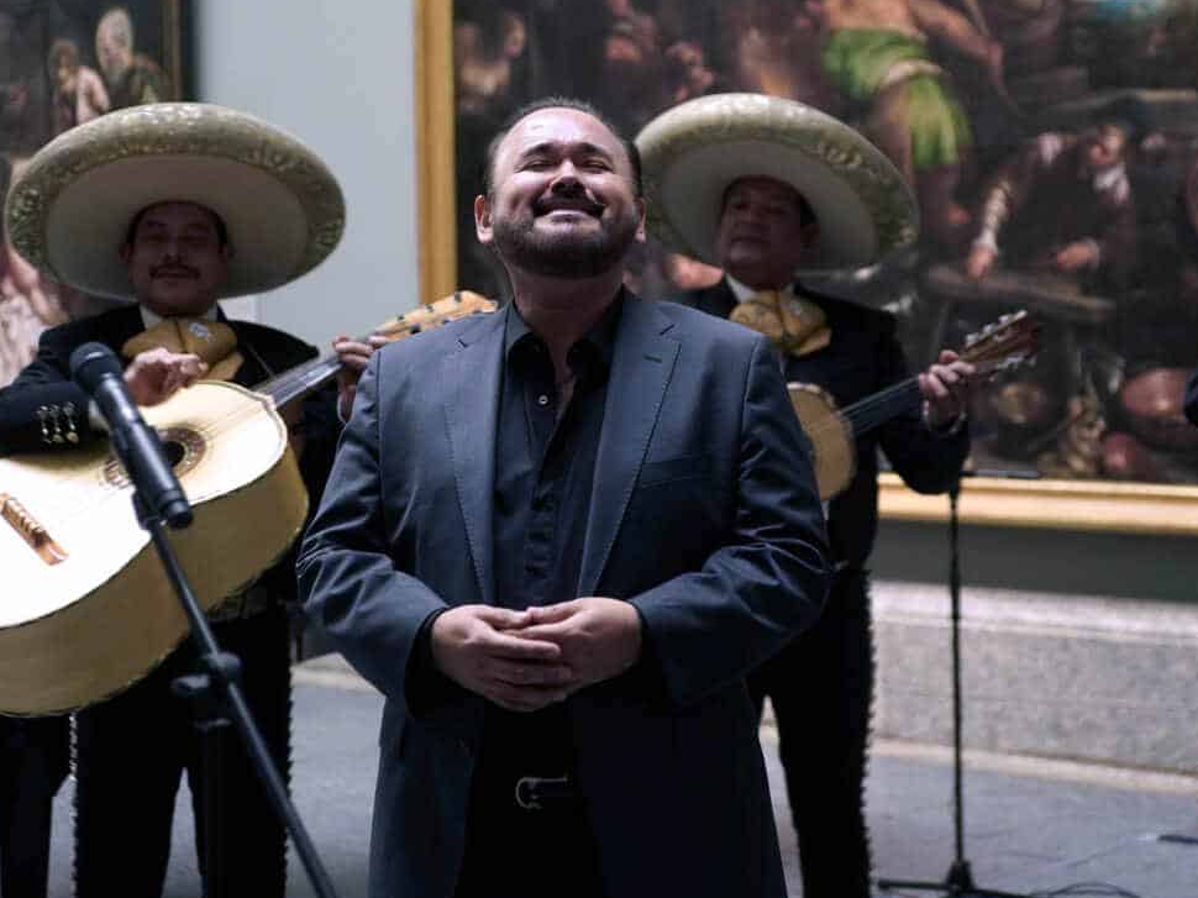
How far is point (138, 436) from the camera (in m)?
2.416
